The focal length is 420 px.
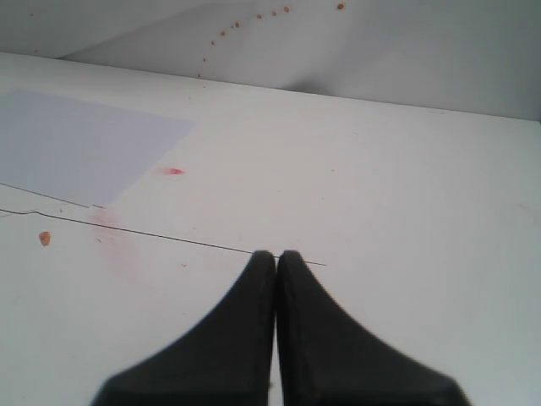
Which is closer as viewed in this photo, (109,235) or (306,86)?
(109,235)

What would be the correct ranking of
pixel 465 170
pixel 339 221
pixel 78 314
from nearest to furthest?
pixel 78 314 < pixel 339 221 < pixel 465 170

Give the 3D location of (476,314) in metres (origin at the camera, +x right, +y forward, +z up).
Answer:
(0.170, 0.346, -0.105)

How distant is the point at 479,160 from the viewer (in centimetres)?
55.6

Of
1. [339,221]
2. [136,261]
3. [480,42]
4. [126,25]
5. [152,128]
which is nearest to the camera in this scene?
[136,261]

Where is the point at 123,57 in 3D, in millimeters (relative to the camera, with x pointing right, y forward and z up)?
(-257, 739, 227)

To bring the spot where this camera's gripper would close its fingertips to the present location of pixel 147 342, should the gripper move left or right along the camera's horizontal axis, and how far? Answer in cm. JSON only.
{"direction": "left", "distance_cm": 9.0}

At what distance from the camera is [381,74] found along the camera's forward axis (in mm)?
676

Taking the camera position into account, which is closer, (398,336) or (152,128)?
(398,336)

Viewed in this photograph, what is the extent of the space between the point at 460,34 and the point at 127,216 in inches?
21.03

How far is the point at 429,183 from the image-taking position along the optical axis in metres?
0.50

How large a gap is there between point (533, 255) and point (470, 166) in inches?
6.35

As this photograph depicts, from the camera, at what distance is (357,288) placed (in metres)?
0.36

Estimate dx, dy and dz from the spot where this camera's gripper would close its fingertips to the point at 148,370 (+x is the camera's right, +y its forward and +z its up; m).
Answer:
(-0.019, -0.061, 0.008)

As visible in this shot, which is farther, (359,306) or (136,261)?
(136,261)

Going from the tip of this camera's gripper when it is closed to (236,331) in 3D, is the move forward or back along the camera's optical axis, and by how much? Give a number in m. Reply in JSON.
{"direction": "back", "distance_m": 0.046}

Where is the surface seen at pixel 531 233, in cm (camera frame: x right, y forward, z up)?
(27.1, 43.6, -4.9)

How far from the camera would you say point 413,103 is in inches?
27.32

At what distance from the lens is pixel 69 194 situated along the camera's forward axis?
44.2 cm

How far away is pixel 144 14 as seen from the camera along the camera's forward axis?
27.02 inches

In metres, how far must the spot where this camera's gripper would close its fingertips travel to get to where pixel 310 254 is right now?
0.27

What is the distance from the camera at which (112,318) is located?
1.051ft

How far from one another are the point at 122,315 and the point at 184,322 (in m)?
0.05

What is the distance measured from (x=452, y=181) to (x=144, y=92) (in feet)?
1.56

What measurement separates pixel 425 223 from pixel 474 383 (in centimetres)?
17.6

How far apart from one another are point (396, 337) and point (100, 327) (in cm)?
22.4

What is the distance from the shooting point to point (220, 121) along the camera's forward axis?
0.60 m
